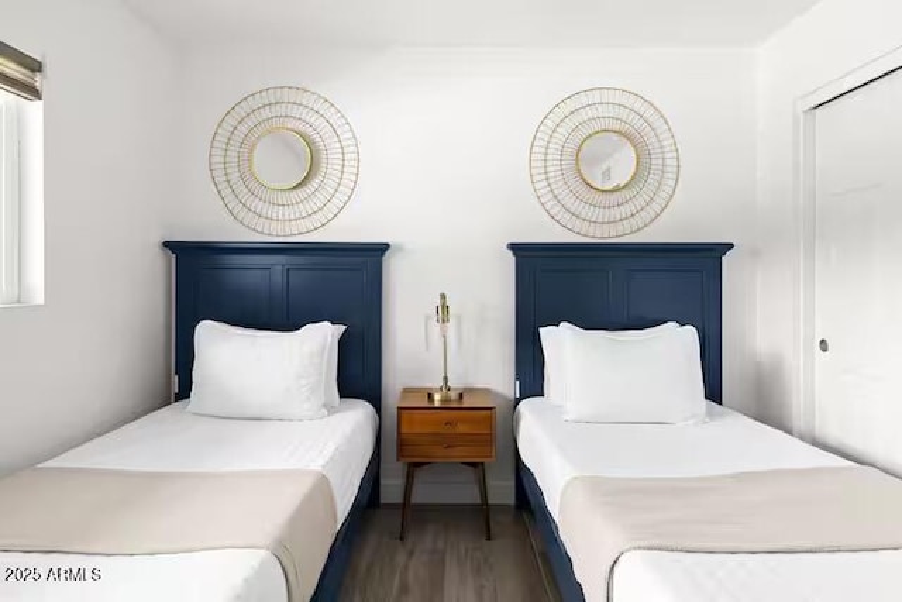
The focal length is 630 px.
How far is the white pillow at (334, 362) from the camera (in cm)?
299.8
